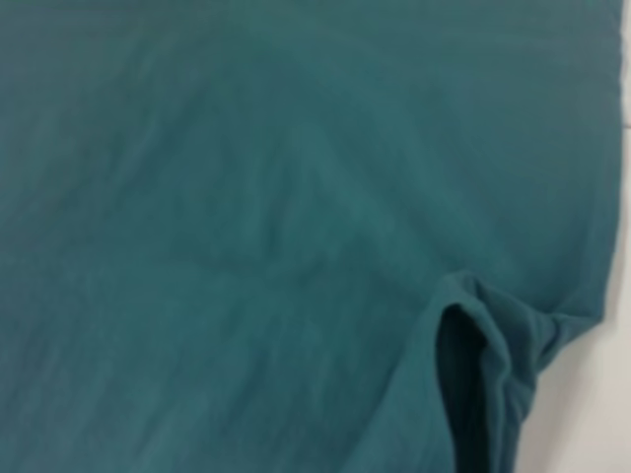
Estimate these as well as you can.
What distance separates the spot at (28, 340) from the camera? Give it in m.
Close to 0.252 meters.
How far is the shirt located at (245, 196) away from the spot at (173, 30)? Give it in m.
Approximately 0.133 meters.
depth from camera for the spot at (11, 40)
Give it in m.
That's 0.358 meters.
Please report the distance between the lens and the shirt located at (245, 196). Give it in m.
0.288 meters from the camera.
